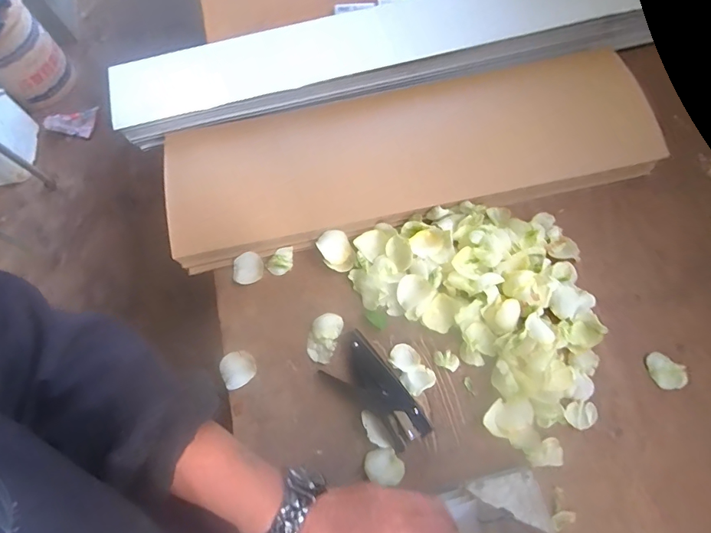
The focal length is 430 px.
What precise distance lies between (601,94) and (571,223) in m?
0.193

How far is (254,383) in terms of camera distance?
560mm

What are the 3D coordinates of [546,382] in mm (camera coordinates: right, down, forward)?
(237, 144, 530)

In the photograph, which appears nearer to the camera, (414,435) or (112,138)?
(414,435)

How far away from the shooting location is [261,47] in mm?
664

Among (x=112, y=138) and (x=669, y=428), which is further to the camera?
(x=112, y=138)

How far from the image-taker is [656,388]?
1.771 feet

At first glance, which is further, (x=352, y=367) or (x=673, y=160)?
(x=673, y=160)

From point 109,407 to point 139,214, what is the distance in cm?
136.8

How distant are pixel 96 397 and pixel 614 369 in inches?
22.56

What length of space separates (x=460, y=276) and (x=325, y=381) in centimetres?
22.3

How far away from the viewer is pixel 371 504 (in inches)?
13.56

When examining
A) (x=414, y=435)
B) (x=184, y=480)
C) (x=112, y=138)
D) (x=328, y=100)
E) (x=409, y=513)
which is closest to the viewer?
(x=184, y=480)

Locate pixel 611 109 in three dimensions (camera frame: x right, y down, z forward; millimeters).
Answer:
(368, -225, 617)

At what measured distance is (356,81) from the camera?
66.6 cm

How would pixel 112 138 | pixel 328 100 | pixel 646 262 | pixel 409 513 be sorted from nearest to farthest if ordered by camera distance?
pixel 409 513 < pixel 646 262 < pixel 328 100 < pixel 112 138

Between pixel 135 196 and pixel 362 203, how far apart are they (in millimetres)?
1192

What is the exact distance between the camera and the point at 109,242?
4.782 feet

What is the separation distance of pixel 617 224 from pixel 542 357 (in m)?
0.244

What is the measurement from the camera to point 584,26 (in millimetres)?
680

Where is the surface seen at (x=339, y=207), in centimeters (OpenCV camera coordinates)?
(-2.2, -8.2, 59.8)

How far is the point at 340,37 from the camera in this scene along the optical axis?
691 mm

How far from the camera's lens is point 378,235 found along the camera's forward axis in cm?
61.3
